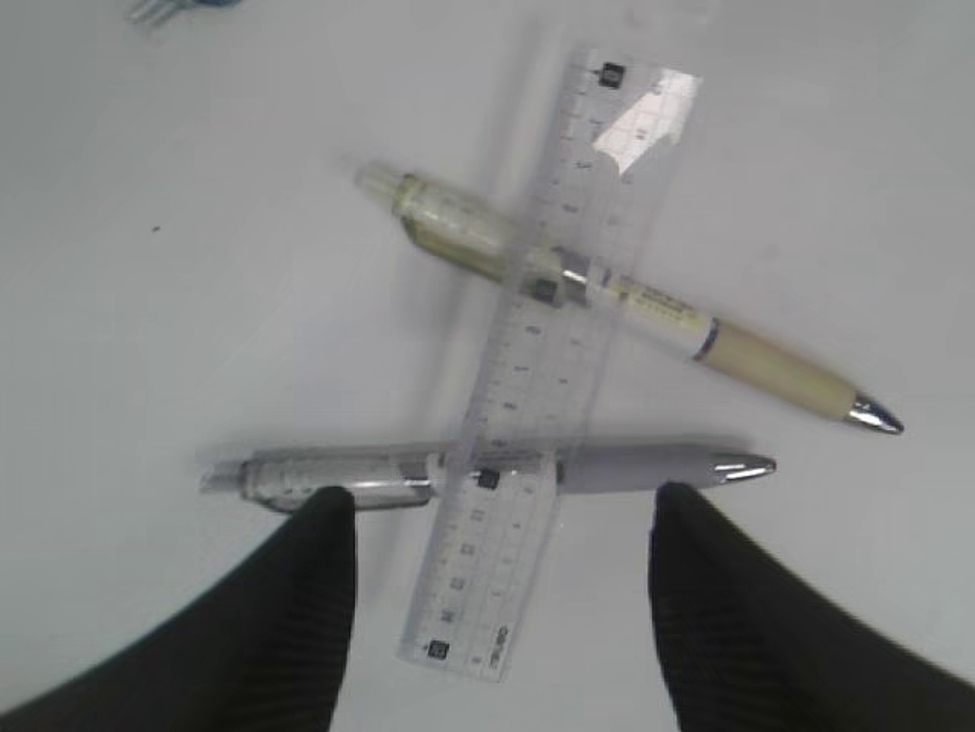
Physically, the ruler at [604, 176] is about 17.0 cm in length.
The estimated width of the ruler at [604, 176] is 3.0 cm.
Going straight from the ruler at [604, 176] to the beige pen at [445, 220] covers 4.0 cm.
The depth of the ruler at [604, 176] is 18.3 cm.
